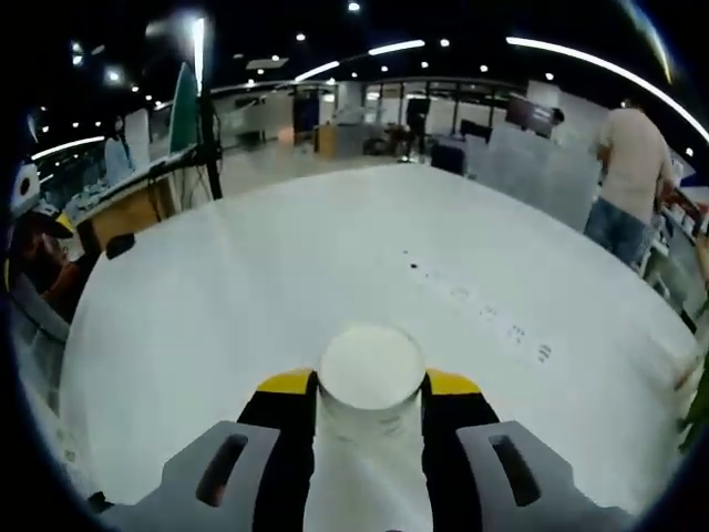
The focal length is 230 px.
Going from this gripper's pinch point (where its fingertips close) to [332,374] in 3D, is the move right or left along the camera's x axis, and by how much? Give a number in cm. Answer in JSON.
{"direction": "left", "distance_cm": 2.5}

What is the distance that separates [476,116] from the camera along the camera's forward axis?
13.488 ft

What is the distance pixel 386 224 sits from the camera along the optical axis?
40.7cm

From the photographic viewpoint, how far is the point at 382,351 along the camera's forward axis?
107mm

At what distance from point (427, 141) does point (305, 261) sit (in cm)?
511.0

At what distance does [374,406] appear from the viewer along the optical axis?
0.276 ft

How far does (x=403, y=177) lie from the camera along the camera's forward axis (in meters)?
0.692

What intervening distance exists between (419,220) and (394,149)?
17.204ft

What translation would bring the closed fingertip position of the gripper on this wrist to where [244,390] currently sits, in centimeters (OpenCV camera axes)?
(-11.1, 4.5, 3.0)

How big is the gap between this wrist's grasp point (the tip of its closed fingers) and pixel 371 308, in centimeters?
11.8

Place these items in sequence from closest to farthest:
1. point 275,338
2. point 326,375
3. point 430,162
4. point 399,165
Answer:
point 326,375 < point 275,338 < point 399,165 < point 430,162

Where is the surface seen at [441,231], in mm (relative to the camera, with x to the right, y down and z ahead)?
(137, -69, 402)

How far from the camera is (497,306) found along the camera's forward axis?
25.0cm

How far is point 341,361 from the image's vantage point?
101 mm

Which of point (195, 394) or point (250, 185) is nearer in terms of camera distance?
point (195, 394)

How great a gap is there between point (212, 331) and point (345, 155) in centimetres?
505.2

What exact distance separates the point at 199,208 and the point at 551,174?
3.438 feet

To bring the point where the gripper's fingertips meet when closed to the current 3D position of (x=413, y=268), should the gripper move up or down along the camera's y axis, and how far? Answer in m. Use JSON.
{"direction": "up", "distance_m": 0.056}

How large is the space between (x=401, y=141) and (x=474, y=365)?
5522mm

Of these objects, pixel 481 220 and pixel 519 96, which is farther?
pixel 519 96

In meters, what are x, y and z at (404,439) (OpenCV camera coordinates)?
(0.029, 0.123, 0.136)

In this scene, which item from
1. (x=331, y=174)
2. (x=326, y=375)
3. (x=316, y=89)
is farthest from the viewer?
(x=316, y=89)

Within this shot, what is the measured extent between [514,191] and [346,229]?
64.8cm

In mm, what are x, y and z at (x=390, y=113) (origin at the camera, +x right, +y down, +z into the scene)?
(636, -3860, 4871)

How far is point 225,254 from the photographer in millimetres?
316

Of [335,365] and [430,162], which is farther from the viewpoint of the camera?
[430,162]

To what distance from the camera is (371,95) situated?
4836 millimetres
